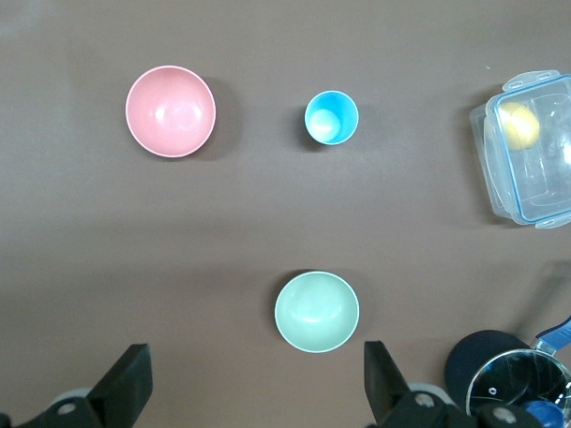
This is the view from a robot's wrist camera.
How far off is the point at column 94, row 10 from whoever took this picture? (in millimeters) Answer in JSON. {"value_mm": 564}
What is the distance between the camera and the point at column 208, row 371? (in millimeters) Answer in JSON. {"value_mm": 635}
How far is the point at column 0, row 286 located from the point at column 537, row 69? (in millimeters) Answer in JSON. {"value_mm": 969}
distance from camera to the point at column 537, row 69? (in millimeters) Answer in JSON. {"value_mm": 593}
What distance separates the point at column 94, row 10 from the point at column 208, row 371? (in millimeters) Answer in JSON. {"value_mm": 625}
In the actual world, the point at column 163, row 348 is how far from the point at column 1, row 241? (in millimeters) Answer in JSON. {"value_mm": 328}
